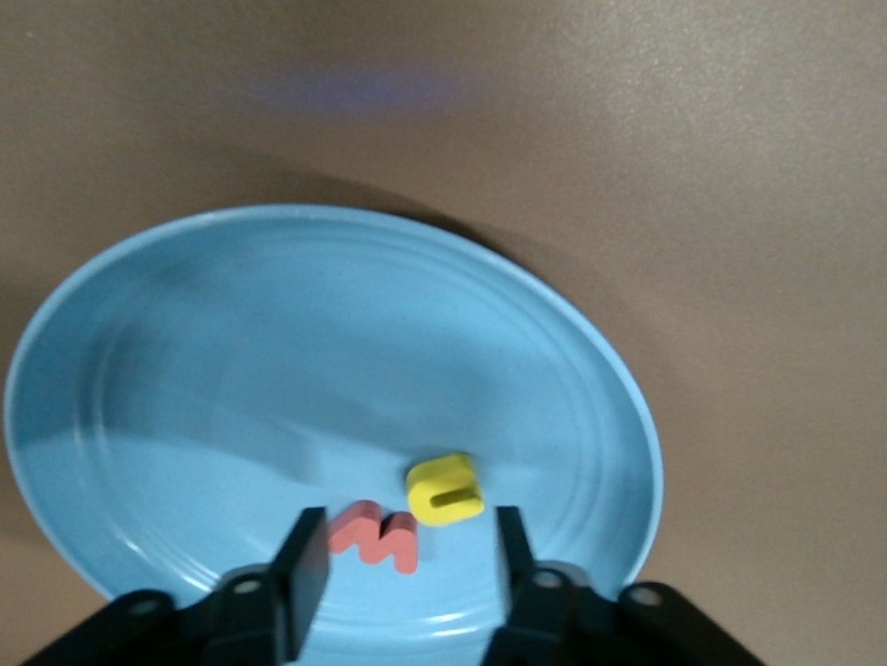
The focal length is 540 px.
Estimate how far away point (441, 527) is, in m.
0.19
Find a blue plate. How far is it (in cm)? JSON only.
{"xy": [209, 360], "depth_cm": 16.0}
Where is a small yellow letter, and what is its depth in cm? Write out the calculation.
Position in the image: (444, 490)
Edge pixels: (407, 501), (478, 481)
Size in the image = √((478 − 407)² + (501 − 481)²) = 74 px
Actual size ≈ 2.3 cm
Distance = focal length × actual size ÷ size in the image = 540 × 2.3 ÷ 74 = 16.8 cm
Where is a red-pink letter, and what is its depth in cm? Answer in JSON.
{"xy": [376, 534], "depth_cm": 18.9}
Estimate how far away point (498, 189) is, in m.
0.14
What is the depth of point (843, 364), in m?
0.16
